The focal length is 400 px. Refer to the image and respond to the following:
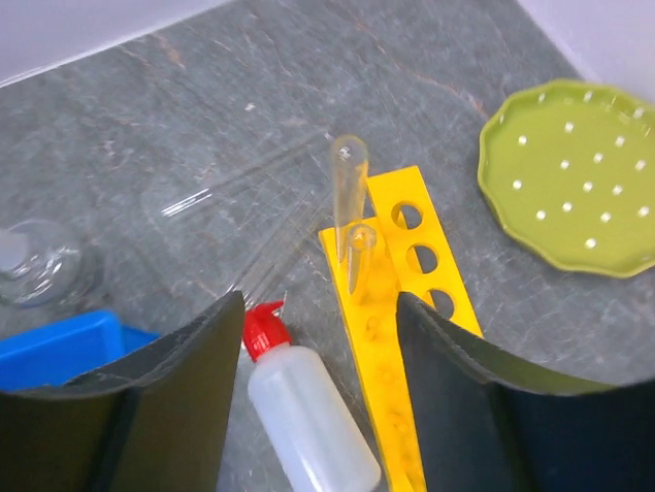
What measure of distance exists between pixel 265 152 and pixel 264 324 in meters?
0.182

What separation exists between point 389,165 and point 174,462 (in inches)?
13.65

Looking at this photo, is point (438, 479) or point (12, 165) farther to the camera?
point (12, 165)

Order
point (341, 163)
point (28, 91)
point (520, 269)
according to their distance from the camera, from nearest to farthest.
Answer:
1. point (341, 163)
2. point (520, 269)
3. point (28, 91)

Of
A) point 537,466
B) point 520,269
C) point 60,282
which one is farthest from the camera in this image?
point 520,269

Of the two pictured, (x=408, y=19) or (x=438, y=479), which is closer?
(x=438, y=479)

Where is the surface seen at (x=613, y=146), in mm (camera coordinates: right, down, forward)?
(270, -94, 379)

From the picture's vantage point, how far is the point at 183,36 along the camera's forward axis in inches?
17.94

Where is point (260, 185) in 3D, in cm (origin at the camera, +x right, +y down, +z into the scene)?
(-6.5, -5.9, 38.9)

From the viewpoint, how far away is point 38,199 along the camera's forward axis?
1.285 ft

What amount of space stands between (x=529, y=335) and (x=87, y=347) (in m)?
0.348

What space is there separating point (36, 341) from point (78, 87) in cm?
30.6

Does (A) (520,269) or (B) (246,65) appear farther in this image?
(B) (246,65)

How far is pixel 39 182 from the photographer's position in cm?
39.8

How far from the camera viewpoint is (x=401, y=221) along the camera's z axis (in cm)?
28.6

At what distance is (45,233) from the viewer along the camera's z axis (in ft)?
1.062

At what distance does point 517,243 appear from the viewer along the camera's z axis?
36.1cm

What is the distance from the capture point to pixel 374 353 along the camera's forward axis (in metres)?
0.321

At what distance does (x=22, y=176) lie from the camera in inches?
15.77

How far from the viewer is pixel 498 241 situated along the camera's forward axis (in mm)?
363

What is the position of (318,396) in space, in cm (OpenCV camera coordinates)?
(-0.6, 10.4, 27.8)

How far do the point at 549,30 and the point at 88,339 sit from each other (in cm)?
53.4

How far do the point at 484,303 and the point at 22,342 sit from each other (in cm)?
34.6
